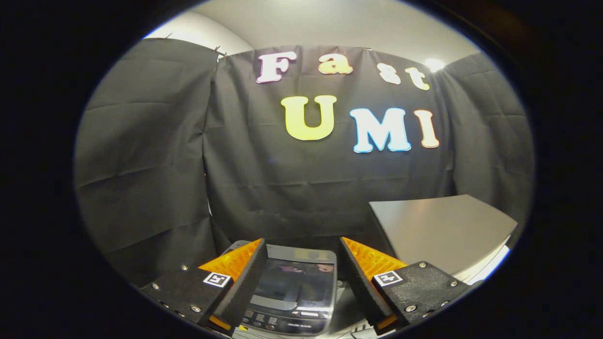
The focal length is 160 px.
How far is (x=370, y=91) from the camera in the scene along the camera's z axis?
2.713 ft

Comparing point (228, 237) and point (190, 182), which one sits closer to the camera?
point (190, 182)

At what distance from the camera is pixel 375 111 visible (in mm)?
832

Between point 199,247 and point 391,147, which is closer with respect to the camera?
point 199,247

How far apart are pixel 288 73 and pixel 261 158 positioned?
0.674m

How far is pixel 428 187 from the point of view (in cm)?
77.6

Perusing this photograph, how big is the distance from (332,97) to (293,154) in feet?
1.544

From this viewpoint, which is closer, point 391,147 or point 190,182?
point 190,182

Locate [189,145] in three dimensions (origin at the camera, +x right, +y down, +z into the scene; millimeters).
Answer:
(-611, -155, 704)

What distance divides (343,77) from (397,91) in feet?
1.236

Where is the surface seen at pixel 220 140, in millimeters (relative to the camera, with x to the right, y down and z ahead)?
(-467, -195, 816)

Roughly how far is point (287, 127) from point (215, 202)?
0.665 metres

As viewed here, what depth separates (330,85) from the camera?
34.14 inches

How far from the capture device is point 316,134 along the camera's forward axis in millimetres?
900

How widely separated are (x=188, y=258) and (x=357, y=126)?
1296 millimetres

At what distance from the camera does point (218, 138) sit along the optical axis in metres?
0.813

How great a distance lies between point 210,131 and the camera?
2.622 feet

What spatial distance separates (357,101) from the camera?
33.47 inches

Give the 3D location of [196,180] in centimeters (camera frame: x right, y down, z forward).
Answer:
(-57.0, 6.0, 72.5)

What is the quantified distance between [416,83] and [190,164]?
1.595 metres

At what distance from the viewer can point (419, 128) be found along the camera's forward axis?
0.772 m
